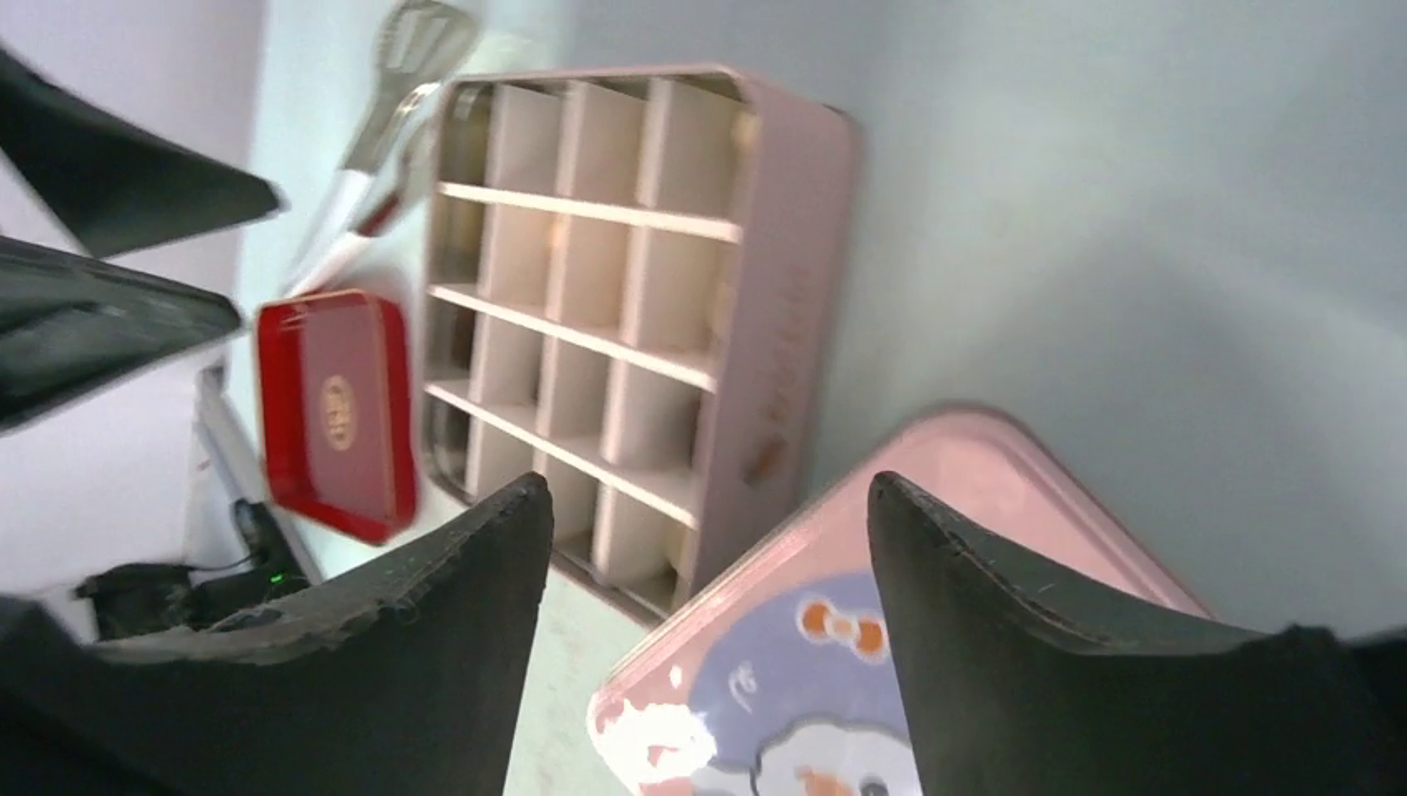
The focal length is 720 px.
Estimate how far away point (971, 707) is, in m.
0.09
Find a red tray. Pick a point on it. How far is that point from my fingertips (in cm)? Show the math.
Where the fingertips would meet: at (706, 485), depth ≈ 14.9 cm
Red tray: at (334, 372), depth ≈ 53.4 cm
Forward = object depth - fingertip depth = 53.4 - 14.9 = 38.5 cm
Right of the fingertips ≈ -28.1 cm
Down from the fingertips ≈ -3.8 cm
Straight-line distance = √(forward² + right² + down²) = √(38.5² + (-28.1)² + (-3.8)²) = 47.8 cm
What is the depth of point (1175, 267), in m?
0.18
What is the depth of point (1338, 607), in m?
0.17
